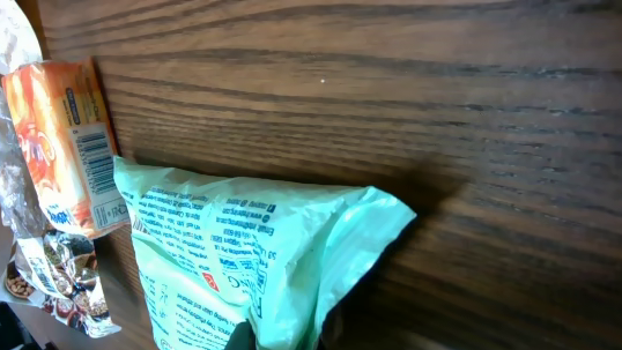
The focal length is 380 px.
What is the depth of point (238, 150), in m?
0.115
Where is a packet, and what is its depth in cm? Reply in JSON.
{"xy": [52, 90], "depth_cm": 14.5}
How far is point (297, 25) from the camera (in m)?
0.087
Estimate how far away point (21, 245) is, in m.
0.215
